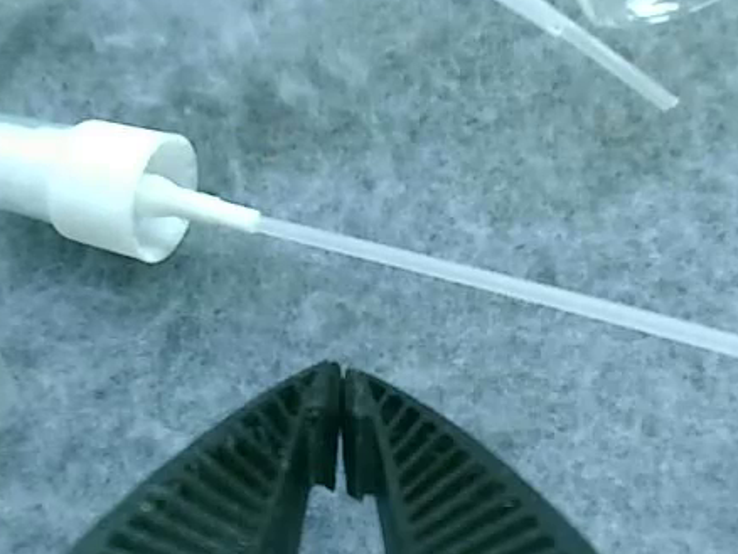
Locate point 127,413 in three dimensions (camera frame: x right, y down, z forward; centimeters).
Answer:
(-4.4, 2.5, 14.1)

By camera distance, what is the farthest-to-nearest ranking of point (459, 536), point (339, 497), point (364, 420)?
1. point (339, 497)
2. point (364, 420)
3. point (459, 536)

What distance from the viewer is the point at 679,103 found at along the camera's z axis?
13.6 centimetres

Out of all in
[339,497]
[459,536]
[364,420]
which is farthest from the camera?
[339,497]

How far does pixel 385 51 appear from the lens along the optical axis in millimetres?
144

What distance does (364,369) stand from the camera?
13.7 centimetres

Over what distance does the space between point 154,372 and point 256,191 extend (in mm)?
38

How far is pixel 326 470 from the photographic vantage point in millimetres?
117

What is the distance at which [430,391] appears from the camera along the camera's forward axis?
13.6 centimetres

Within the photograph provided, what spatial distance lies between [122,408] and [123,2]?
0.259ft

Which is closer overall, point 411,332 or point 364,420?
point 364,420

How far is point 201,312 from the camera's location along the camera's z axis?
142mm

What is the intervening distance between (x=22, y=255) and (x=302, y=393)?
0.066m

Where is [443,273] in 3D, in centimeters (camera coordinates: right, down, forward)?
(1.4, -0.1, 13.8)

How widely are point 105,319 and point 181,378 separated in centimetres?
1.8

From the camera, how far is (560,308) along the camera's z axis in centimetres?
13.5

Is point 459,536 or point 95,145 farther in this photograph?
point 95,145

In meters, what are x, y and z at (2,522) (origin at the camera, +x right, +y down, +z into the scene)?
(-0.066, 0.044, 0.142)

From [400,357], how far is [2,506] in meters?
0.077

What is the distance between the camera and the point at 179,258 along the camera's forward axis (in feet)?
0.472

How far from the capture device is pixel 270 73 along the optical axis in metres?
0.146

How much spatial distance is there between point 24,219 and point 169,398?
45 millimetres
